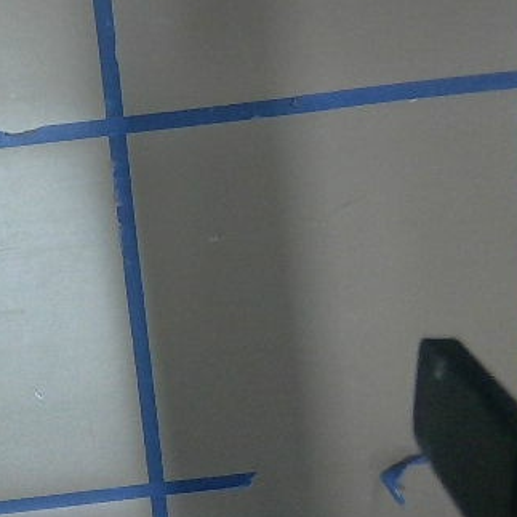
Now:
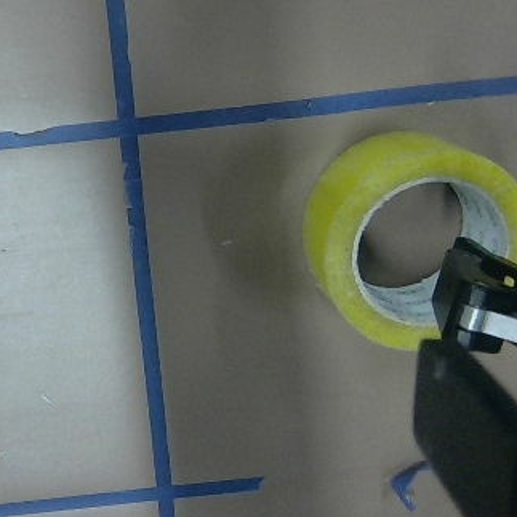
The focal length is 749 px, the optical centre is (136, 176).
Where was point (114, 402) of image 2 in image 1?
[106, 399]
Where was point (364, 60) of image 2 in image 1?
[347, 58]
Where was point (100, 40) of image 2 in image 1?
[88, 41]
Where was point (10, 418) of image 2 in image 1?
[3, 416]
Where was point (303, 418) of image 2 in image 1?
[293, 413]
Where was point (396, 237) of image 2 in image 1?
[382, 233]
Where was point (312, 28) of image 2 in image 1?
[296, 27]
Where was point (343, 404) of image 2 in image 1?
[332, 399]
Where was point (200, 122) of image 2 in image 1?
[188, 121]
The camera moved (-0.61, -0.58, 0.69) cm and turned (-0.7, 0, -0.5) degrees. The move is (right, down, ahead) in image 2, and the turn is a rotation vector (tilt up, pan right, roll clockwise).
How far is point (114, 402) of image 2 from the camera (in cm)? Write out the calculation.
Match in image 1: (106, 399)
Lens distortion: small
With the camera's turn undone = (106, 399) rotated by (0.7, 0, 0.5) degrees = (104, 389)
Shift in y = 389 - 402 = -13 px
Pixels from centre = 389 - 176 = 213 px
Depth = (focal length · move down - pixels from centre · move ahead) / shift = (749 · (-0.58) - 213 · 0.69) / (-13) = (-434.42 - 146.97) / (-13) = -581.39 / (-13) = 44.7 cm
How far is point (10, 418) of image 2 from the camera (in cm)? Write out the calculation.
Match in image 1: (3, 416)
Lens distortion: small
With the camera's turn undone = (3, 416) rotated by (0.7, 0, 0.5) degrees = (1, 405)
Shift in y = 405 - 418 = -13 px
Pixels from centre = 405 - 176 = 229 px
Depth = (focal length · move down - pixels from centre · move ahead) / shift = (749 · (-0.58) - 229 · 0.69) / (-13) = (-434.42 - 158.01) / (-13) = -592.43 / (-13) = 45.6 cm
